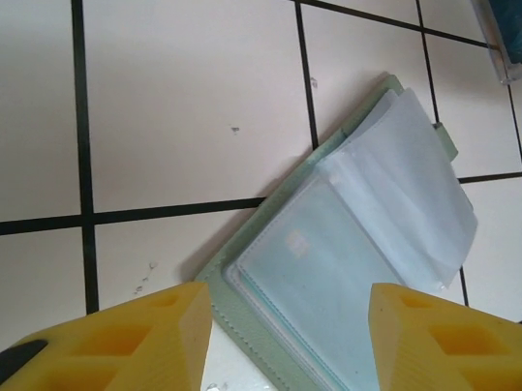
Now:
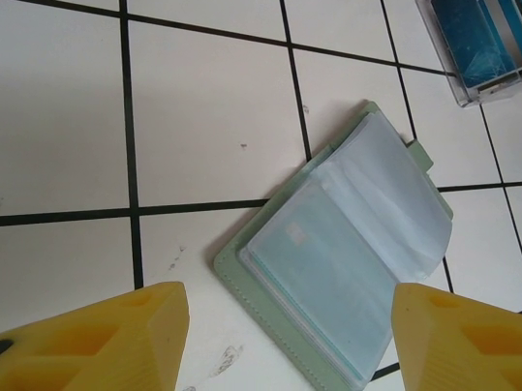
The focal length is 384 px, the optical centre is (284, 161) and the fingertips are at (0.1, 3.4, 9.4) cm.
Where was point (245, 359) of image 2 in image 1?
out of view
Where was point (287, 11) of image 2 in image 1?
out of view
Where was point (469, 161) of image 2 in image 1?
[491, 146]
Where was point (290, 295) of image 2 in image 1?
[287, 321]
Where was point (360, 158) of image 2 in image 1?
[377, 146]
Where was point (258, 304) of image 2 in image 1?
[247, 333]
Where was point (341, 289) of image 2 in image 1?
[348, 310]
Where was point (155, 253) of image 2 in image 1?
[116, 273]
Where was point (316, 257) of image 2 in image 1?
[320, 272]
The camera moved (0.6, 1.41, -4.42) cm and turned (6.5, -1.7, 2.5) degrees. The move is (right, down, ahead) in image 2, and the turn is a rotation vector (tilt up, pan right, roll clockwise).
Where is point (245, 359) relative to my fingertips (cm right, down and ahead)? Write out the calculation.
In image 1: out of view, so can't triangulate
Estimated depth ≈ 17.6 cm
Right of the camera = (x − centre x) × depth ÷ focal length = (245 − 284) × 17.6 ÷ 384 = -1.8 cm
Down from the camera = (y − centre y) × depth ÷ focal length = (359 − 161) × 17.6 ÷ 384 = 9.1 cm
Offset = (right, down, depth) − fingertips = (-1.8, 9.1, 17.6) − (0.1, 3.4, 9.4) = (-1.9, 5.7, 8.2) cm
Between the fingers? no
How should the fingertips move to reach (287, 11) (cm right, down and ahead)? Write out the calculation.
In image 1: out of view, so can't triangulate
Estimated depth ≈ 25.3 cm
Right of the camera = (x − centre x) × depth ÷ focal length = (287 − 284) × 25.3 ÷ 384 = 0.2 cm
Down from the camera = (y − centre y) × depth ÷ focal length = (11 − 161) × 25.3 ÷ 384 = -9.9 cm
Offset = (right, down, depth) − fingertips = (0.2, -9.9, 25.3) − (0.1, 3.4, 9.4) = (0.1, -13.3, 15.9) cm
Between the fingers? no
